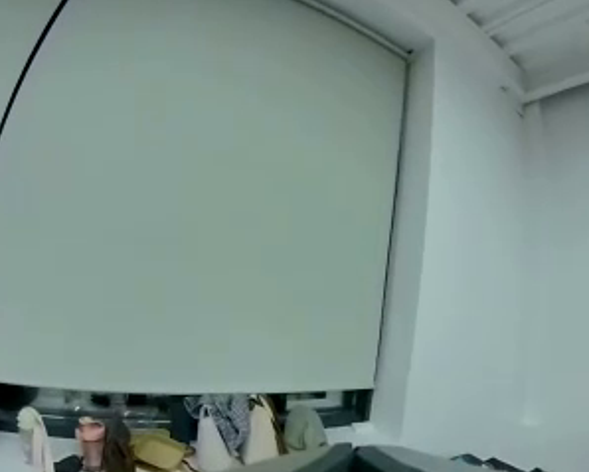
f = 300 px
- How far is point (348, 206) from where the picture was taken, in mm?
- 1411 millimeters
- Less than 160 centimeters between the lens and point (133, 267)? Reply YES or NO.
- YES
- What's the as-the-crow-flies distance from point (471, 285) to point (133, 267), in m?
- 1.554 meters
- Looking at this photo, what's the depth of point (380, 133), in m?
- 1.560 meters
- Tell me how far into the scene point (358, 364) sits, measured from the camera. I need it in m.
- 1.309 meters
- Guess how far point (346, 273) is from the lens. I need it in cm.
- 135.7 centimeters
